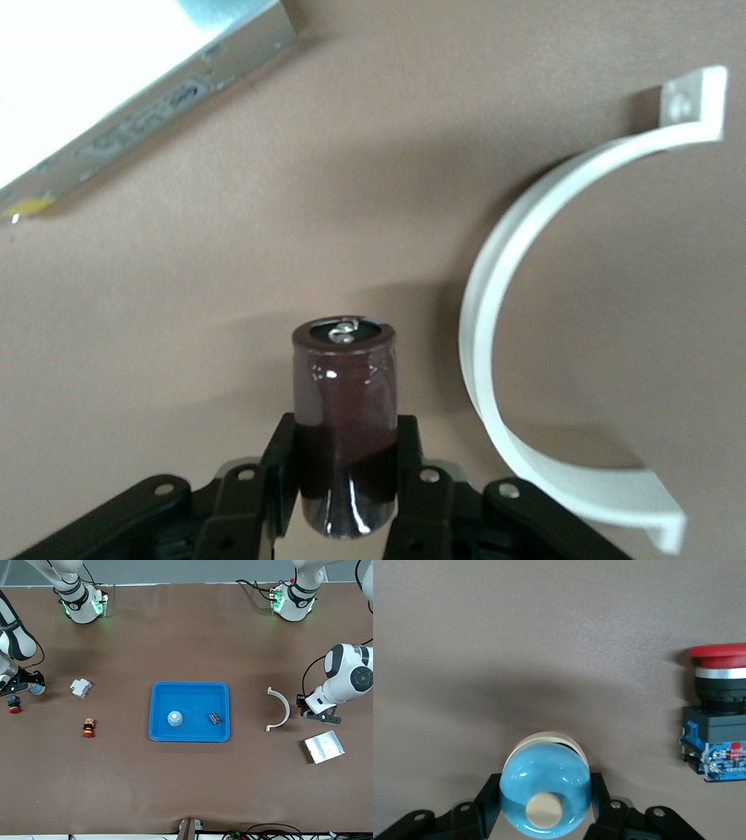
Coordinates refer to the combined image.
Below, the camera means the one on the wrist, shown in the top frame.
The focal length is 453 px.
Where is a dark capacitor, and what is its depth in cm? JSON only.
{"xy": [345, 426], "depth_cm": 12.2}
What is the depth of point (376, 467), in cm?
12.8
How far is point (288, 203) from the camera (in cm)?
18.0
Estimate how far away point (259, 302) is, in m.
0.189
